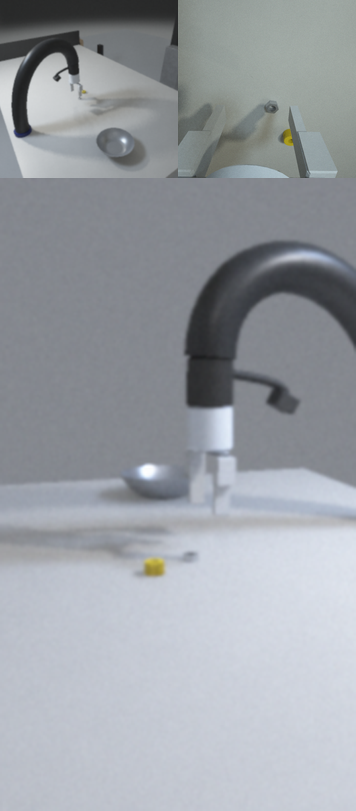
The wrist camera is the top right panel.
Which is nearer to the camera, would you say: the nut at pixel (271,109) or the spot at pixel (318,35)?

The spot at pixel (318,35)

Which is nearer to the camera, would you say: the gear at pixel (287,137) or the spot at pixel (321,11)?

The spot at pixel (321,11)

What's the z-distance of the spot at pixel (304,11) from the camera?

Around 17.7 cm

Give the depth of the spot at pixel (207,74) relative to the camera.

Around 21.7 cm

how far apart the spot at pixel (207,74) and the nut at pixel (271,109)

Around 11.9 cm

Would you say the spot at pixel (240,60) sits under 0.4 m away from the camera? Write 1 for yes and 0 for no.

1

